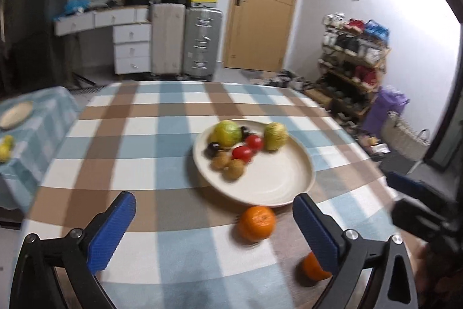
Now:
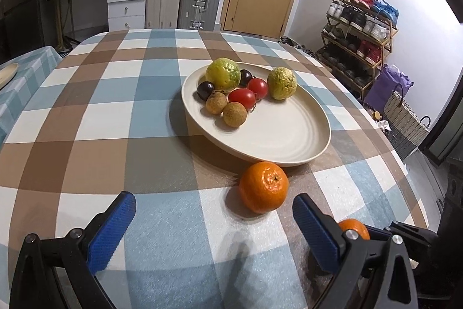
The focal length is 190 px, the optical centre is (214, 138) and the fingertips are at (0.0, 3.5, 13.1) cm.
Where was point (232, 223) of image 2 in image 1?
[235, 249]
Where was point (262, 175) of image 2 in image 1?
[255, 215]
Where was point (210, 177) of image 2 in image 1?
[218, 218]
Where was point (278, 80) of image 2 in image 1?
[271, 135]
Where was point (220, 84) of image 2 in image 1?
[223, 144]
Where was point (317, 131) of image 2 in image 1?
[304, 174]
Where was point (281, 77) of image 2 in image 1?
[272, 132]
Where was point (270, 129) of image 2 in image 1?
[264, 177]
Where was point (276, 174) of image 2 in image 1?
[266, 214]
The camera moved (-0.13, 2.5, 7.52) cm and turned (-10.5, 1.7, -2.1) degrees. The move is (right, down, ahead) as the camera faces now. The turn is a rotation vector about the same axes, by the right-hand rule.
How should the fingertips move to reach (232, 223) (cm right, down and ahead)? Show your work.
Match in image 1: (235, 249)
Lens distortion: too large to triangulate
Estimated depth ≈ 16.6 cm
Right of the camera ≈ 1.7 cm
Down from the camera ≈ 8.1 cm
From the fingertips = (right, down, depth) − fingertips = (1.7, 8.1, 16.6) − (0.0, 3.5, 13.1) = (1.7, 4.6, 3.5) cm
Would the fingertips close on that exact spot? no
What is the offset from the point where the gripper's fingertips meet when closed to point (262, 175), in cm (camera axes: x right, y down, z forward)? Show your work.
Match in image 1: (255, 215)
Lens distortion: too large to triangulate
Estimated depth ≈ 16.2 cm
Right of the camera ≈ 4.3 cm
Down from the camera ≈ 3.3 cm
From the fingertips = (right, down, depth) − fingertips = (4.3, 3.3, 16.2) − (0.0, 3.5, 13.1) = (4.3, -0.2, 3.1) cm
Would the fingertips close on that exact spot? no
